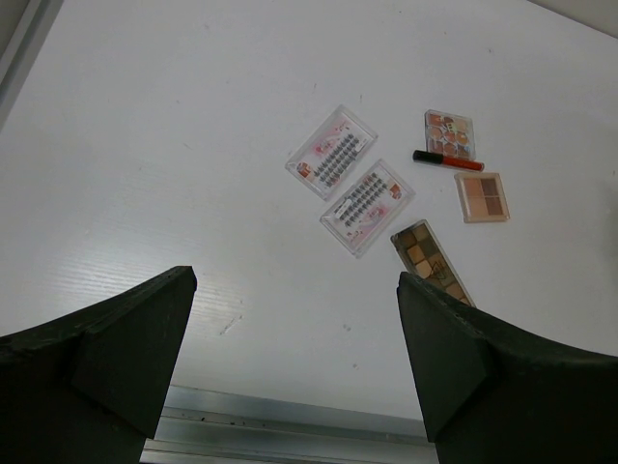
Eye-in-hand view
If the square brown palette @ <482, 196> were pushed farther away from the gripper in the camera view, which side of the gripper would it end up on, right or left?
Right

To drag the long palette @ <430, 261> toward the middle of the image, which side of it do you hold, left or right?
Left

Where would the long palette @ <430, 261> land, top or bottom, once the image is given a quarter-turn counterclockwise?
Top

